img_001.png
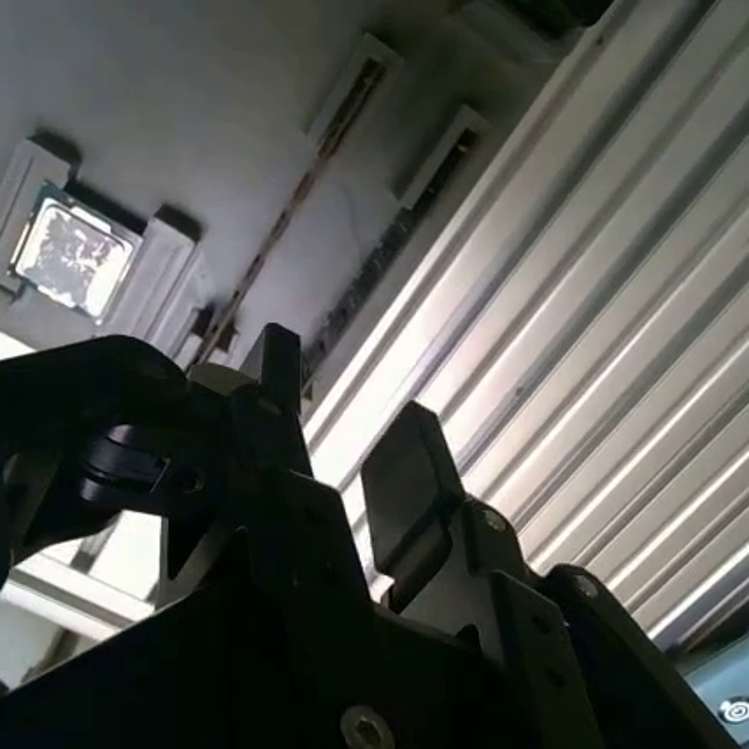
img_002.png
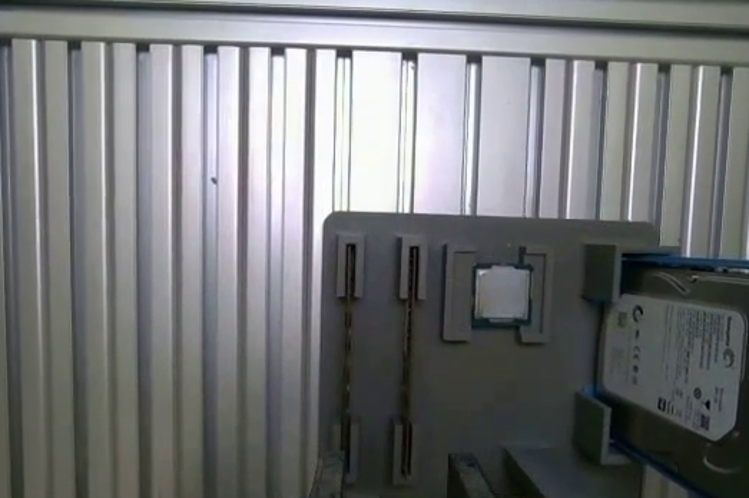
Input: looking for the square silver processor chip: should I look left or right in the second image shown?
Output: right
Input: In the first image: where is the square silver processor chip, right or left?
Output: left
